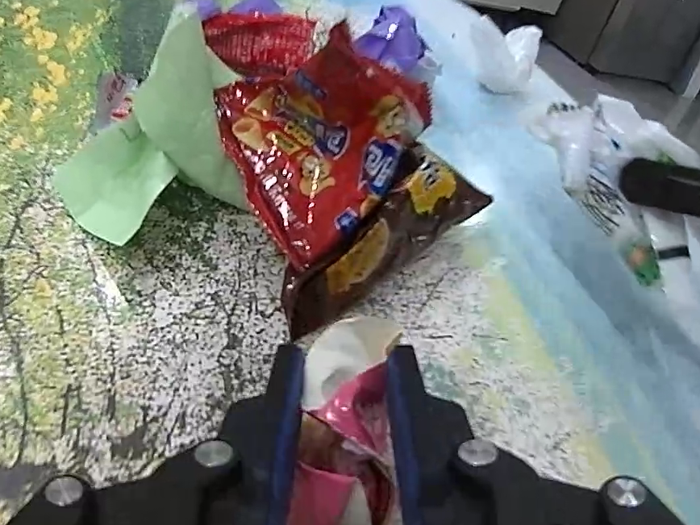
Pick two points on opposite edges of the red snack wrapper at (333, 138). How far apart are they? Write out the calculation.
Actual size ≈ 5.2 cm
Opposite edges: (290, 73), (377, 205)
Size in the image = √((377 − 290)² + (205 − 73)²) = 158 px
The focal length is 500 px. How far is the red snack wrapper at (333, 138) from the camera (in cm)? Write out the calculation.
Depth = focal length × actual size / size in the image = 500 × 5.2 / 158 = 16.5 cm
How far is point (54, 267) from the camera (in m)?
0.15
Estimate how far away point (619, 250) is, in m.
0.18
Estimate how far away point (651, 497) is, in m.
0.06
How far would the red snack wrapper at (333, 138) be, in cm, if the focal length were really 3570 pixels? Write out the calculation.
Depth = focal length × actual size / size in the image = 3570 × 5.2 / 158 = 117.5 cm
